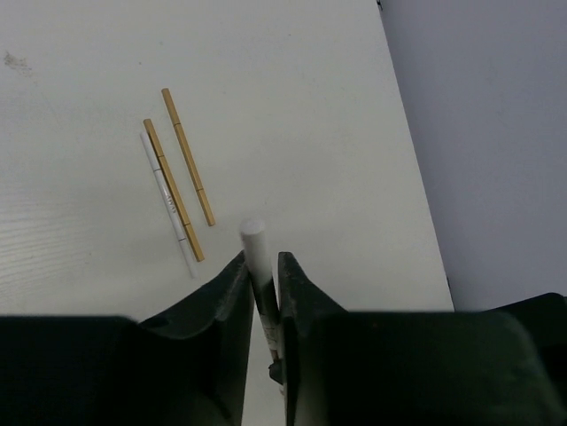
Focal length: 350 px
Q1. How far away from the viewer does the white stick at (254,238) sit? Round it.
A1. 11 cm

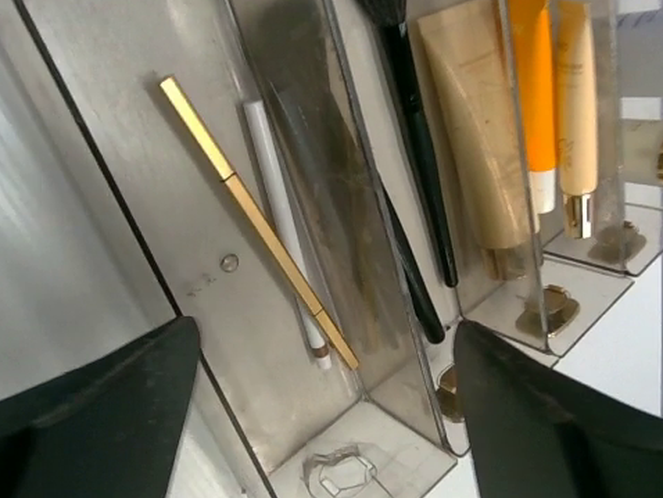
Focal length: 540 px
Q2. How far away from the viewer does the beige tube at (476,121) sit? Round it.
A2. 26 cm

